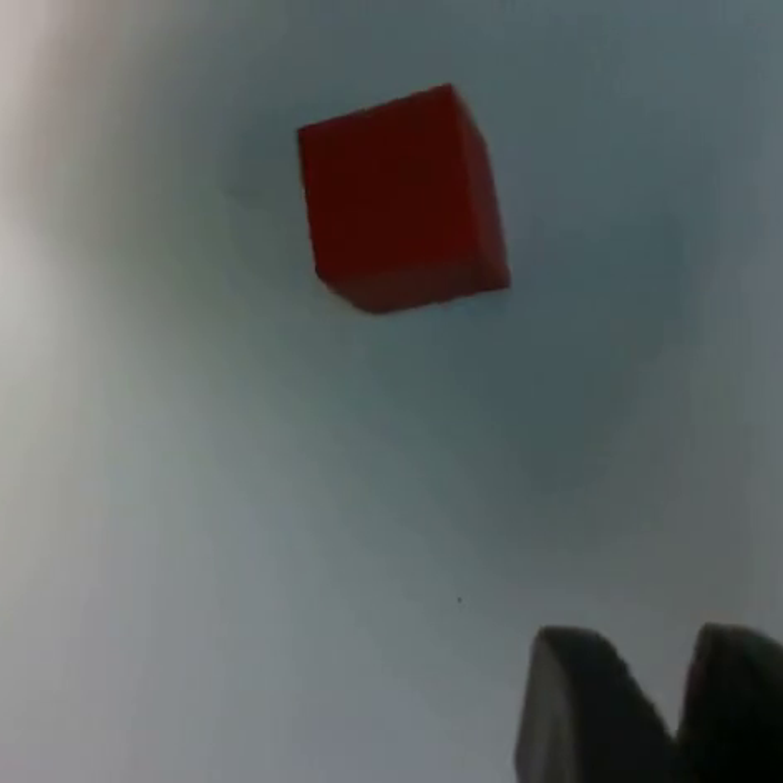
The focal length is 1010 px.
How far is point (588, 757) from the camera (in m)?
0.089
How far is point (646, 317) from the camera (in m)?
0.310
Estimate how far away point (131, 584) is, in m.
0.374
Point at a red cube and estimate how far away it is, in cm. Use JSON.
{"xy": [402, 199], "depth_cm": 29.2}
